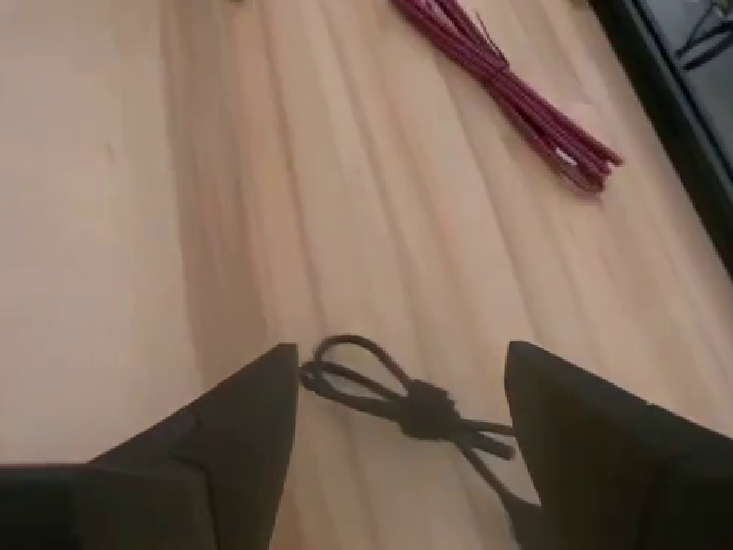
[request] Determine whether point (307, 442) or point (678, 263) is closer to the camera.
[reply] Point (307, 442).
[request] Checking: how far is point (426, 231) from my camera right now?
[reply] 9.0 inches.
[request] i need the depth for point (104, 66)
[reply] 8.6 inches.
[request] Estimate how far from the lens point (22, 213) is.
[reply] 7.3 inches.
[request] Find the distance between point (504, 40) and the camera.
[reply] 11.7 inches.
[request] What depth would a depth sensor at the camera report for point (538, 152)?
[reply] 10.5 inches.
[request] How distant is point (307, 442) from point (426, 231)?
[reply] 4.2 inches.
